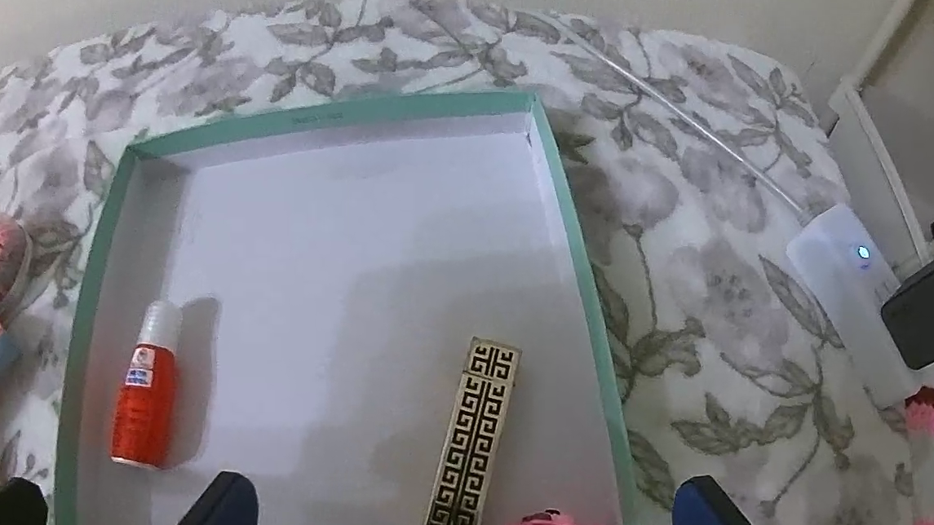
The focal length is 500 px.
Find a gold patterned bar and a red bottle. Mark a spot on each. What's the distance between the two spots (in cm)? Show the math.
Gold patterned bar: at (490, 368), depth ≈ 19.3 cm
Red bottle: at (141, 423), depth ≈ 17.4 cm
Offset in the image plane ≈ 14.5 cm
Depth offset = 19.3 − 17.4 = 1.9 cm
Straight-line distance = √(offset in the image plane² + depth offset²) = √(14.5² + 1.9²) = 14.6 cm
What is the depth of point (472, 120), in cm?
25.0
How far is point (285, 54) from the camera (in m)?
0.293
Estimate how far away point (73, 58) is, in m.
0.309
